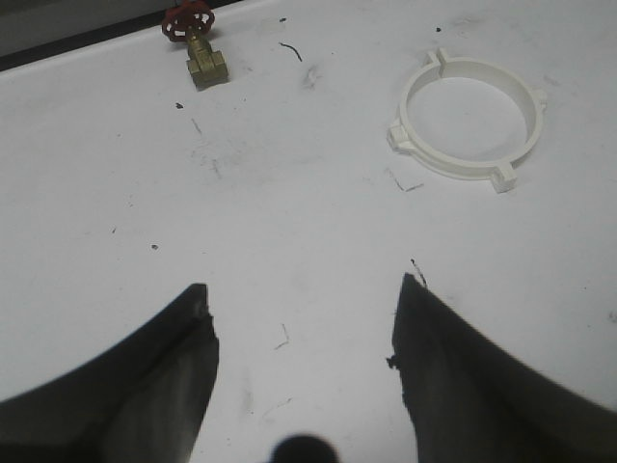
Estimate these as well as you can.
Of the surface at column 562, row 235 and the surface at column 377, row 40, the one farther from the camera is the surface at column 377, row 40.
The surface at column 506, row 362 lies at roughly 8.2 cm from the camera.
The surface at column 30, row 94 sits 45.7 cm from the camera.
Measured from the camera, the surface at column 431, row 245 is 37.6 cm away.
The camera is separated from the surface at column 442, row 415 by 9.0 cm.
